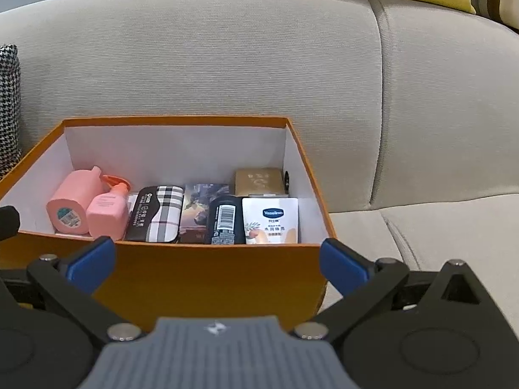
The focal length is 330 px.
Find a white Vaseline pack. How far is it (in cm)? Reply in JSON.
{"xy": [270, 220], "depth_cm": 31.1}
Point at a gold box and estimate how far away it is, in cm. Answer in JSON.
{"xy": [258, 180], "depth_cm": 38.0}
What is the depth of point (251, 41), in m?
0.388
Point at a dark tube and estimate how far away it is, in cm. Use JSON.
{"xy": [226, 218], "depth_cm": 31.8}
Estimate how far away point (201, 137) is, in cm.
39.4
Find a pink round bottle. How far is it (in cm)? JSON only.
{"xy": [71, 203], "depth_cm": 34.2}
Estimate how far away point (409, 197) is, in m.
0.435
